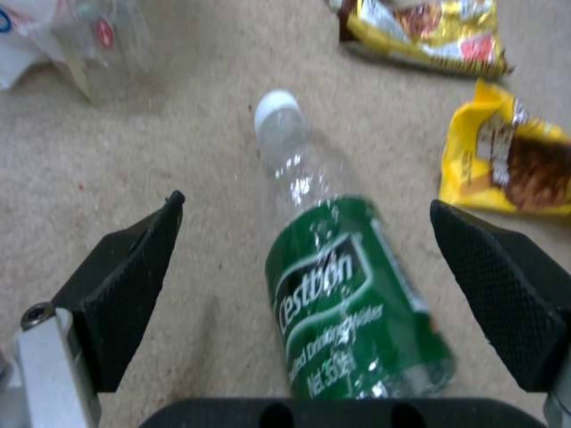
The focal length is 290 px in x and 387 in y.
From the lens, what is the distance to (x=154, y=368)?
13.4 centimetres

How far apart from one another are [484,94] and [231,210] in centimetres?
18.2

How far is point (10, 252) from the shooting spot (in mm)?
143

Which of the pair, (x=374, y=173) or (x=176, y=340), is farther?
(x=374, y=173)

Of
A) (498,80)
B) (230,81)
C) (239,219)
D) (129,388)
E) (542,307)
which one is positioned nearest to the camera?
(542,307)

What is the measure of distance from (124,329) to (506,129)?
9.41 inches

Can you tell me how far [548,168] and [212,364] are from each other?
0.787ft

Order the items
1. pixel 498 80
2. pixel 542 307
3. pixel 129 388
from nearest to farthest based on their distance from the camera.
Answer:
pixel 542 307 → pixel 129 388 → pixel 498 80

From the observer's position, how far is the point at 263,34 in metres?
0.272

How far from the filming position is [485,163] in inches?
8.22

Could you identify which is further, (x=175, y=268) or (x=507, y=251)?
(x=175, y=268)

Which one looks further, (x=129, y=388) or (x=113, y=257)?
(x=129, y=388)

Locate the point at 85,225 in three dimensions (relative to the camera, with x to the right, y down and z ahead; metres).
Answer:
(-0.109, 0.005, 0.156)

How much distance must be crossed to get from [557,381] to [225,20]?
288 millimetres

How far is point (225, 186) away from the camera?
7.29 inches

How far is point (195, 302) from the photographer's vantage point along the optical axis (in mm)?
150

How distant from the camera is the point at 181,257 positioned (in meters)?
0.159

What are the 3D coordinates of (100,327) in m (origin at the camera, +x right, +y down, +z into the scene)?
(-0.046, 0.021, 0.071)

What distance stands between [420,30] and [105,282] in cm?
33.9

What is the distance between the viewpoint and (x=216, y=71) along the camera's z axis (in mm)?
236

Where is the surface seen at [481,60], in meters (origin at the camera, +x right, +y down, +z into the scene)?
(0.204, -0.121, 0.300)

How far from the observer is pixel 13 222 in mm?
150

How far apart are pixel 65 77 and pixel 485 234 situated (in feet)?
0.846
